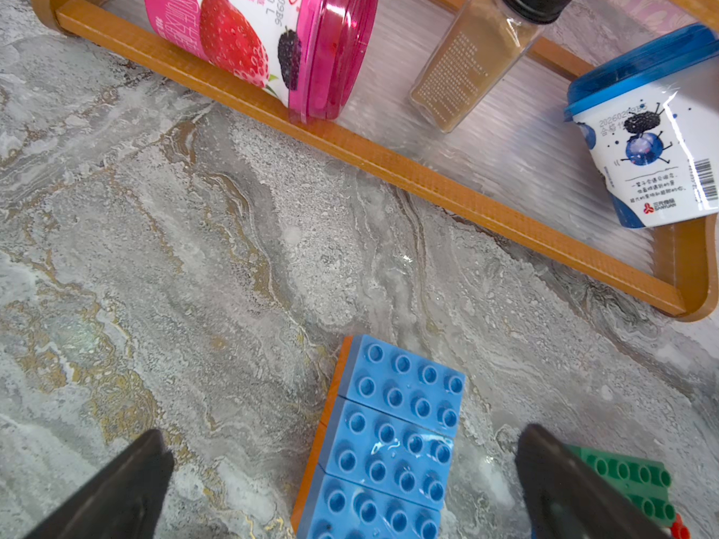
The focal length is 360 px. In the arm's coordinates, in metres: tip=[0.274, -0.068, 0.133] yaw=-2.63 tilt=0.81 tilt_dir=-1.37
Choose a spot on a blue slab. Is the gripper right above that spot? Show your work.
Blue slab: pixel (385, 452)
Spot straight below the gripper: (280, 396)
Error right in the picture ≈ 0.046 m
Error up in the picture ≈ -0.022 m
Picture right, in the arm's axes = (cos(yaw), sin(yaw)) = (cos(-2.63), sin(-2.63)) = (-0.872, -0.490)
Picture up, in the arm's axes = (-sin(yaw), cos(yaw)) = (0.490, -0.872)
Move = error right × picture right + error up × picture up = 0.046 × (-0.872, -0.490) + (-0.022) × (0.490, -0.872) = (-0.051, -0.003) m
Target = tip + move = (0.274, -0.068) + (-0.051, -0.003) = (0.223, -0.071) m
Length of the move = √((-0.051)² + (-0.003)²) = 0.051 m
Lined up (within 0.02 m)? 0.051 ≥ 0.02, so no
